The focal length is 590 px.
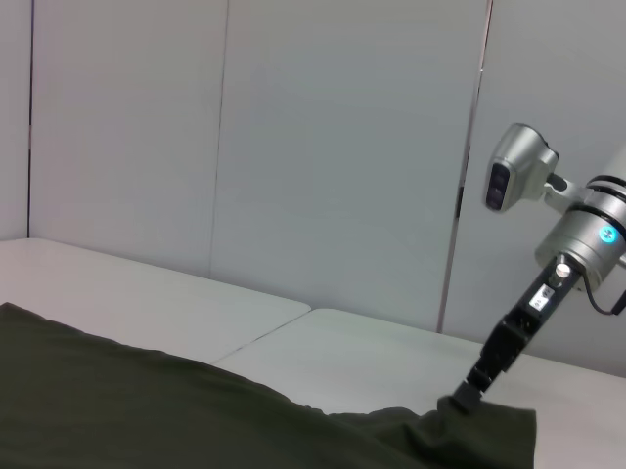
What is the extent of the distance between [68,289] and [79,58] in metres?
0.422

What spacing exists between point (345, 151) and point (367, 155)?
33 millimetres

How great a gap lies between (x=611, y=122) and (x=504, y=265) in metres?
0.214

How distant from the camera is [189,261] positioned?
38.70 inches

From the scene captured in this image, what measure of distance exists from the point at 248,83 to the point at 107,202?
336 mm

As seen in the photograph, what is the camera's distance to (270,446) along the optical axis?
0.479 meters

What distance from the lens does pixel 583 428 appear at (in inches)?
22.74

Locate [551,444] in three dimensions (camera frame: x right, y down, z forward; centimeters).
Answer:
(21.9, 18.5, 53.9)

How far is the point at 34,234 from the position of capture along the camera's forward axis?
43.47 inches

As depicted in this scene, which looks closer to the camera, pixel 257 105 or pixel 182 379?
pixel 182 379

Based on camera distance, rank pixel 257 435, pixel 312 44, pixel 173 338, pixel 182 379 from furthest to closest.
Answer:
pixel 312 44, pixel 173 338, pixel 182 379, pixel 257 435

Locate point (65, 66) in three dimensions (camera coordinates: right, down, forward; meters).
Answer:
(-0.412, -0.294, 1.029)

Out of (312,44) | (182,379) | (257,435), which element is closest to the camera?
(257,435)

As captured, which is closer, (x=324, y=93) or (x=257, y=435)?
(x=257, y=435)

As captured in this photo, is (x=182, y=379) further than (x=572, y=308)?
No

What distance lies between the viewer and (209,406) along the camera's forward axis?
1.749 feet

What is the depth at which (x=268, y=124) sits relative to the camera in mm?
897

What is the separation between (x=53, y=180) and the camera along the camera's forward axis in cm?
107.1

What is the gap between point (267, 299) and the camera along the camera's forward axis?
0.888 meters

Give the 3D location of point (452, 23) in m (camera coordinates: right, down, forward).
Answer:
(0.189, -0.278, 0.777)

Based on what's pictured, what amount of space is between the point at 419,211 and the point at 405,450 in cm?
40.4

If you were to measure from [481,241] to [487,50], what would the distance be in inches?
9.70

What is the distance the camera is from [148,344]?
666mm
